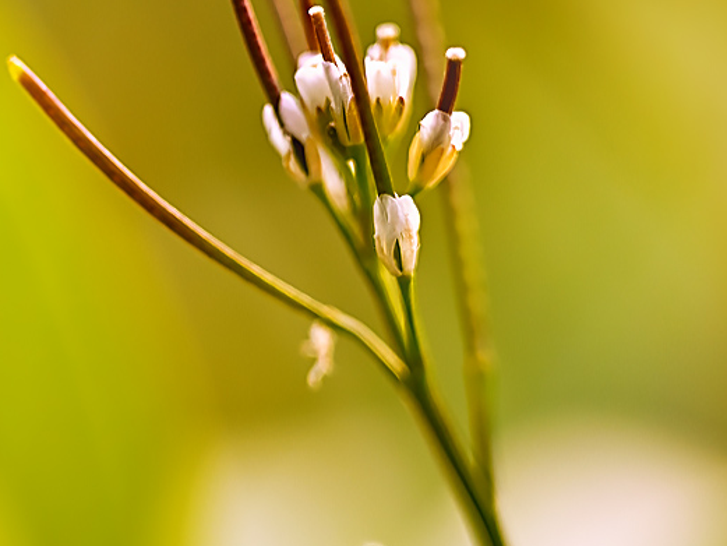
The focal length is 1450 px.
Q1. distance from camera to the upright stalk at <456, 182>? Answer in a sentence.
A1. The upright stalk at <456, 182> sits 0.069 metres from the camera.

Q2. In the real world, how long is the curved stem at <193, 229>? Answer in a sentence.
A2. In real life, the curved stem at <193, 229> is about 0.020 metres long.

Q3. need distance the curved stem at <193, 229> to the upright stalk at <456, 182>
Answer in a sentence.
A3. The distance from the curved stem at <193, 229> to the upright stalk at <456, 182> is 0.018 metres.

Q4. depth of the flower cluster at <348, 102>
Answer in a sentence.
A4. The range from the camera to the flower cluster at <348, 102> is 0.059 metres.

